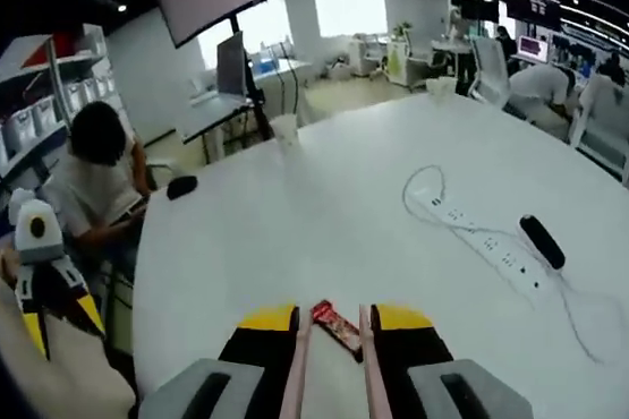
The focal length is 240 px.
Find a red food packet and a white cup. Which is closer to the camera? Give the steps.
Red food packet: at (343, 332), depth ≈ 24.7 cm
White cup: at (282, 124), depth ≈ 59.1 cm
Comparison: 24.7 < 59.1
Closer to the camera: red food packet
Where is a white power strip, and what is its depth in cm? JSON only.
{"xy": [502, 250], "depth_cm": 30.0}
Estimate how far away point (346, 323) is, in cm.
25.7
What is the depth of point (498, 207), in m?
0.368
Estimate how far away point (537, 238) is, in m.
0.284
